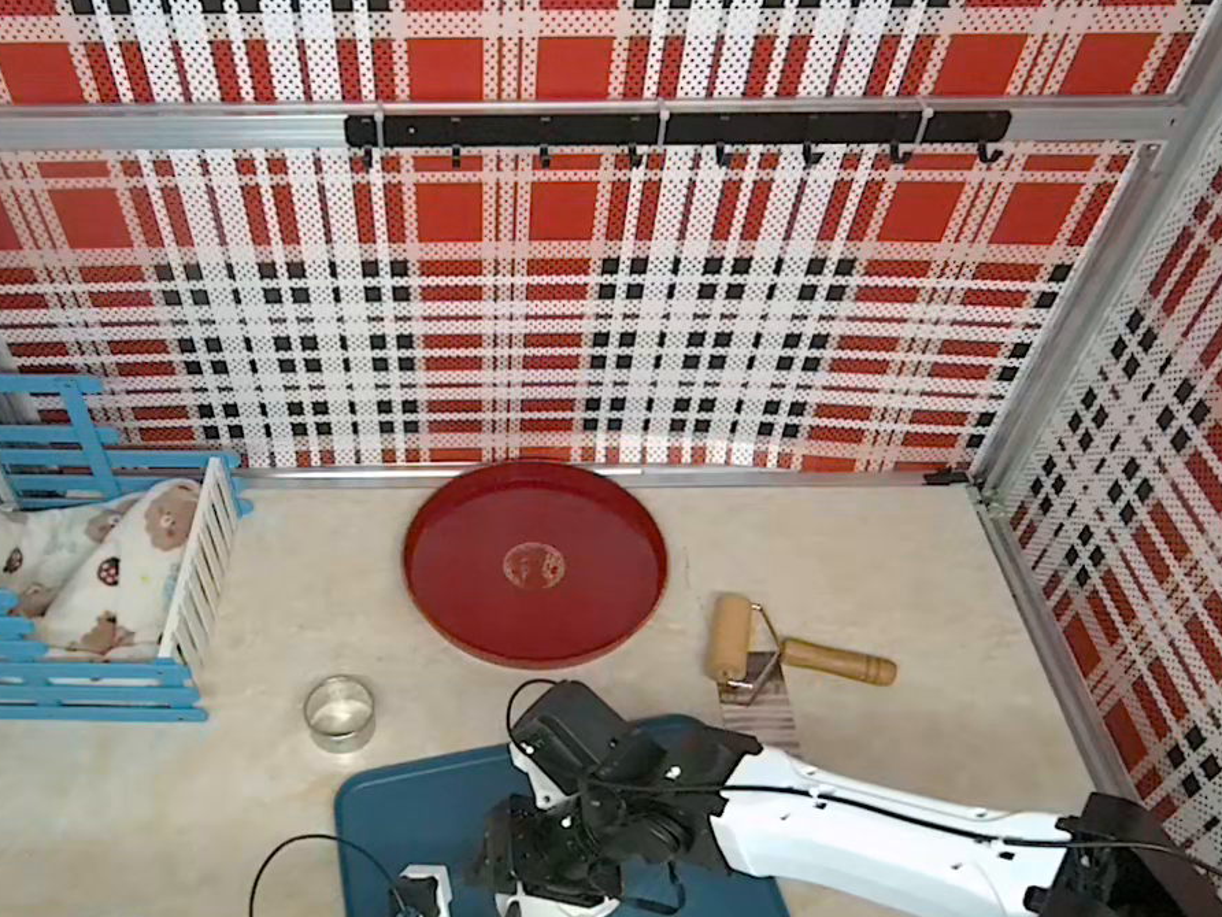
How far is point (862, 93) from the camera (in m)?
0.91
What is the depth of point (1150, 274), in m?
1.00
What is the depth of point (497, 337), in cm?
115.3
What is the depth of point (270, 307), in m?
1.11
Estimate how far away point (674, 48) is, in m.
0.88
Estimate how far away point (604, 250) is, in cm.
105.5
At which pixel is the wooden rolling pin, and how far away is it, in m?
(744, 647), 1.051 m
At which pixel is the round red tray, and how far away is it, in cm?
(528, 566), 114.3 cm
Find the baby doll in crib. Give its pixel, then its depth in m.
(96, 577), 1.057 m
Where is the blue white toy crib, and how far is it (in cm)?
(14, 558), 108.3 cm
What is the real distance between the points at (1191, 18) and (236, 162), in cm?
86.0
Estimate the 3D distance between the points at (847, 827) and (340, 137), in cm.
72.1
